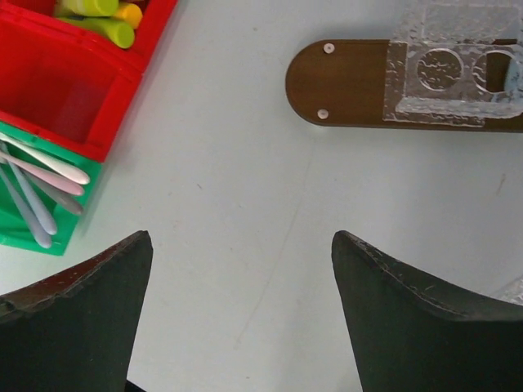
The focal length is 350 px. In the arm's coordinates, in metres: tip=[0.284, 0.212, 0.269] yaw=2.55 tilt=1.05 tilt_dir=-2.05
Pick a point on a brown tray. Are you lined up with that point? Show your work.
Brown tray: pixel (336, 81)
Spot straight below the gripper: (283, 246)
Gap right in the image ≈ 0.063 m
Gap up in the image ≈ 0.182 m
Image right, in the arm's axes = (cos(yaw), sin(yaw)) = (cos(2.55), sin(2.55)) = (-0.830, 0.558)
Image up, in the arm's axes = (-sin(yaw), cos(yaw)) = (-0.558, -0.830)
Move = gap right × image right + gap up × image up = 0.063 × (-0.830, 0.558) + 0.182 × (-0.558, -0.830) = (-0.154, -0.116) m
Goal = tip + move = (0.284, 0.212) + (-0.154, -0.116) = (0.130, 0.096) m
Distance to move = √((-0.154)² + (-0.116)²) = 0.193 m
Lined up (within 0.02 m)? 0.193 ≥ 0.02, so no
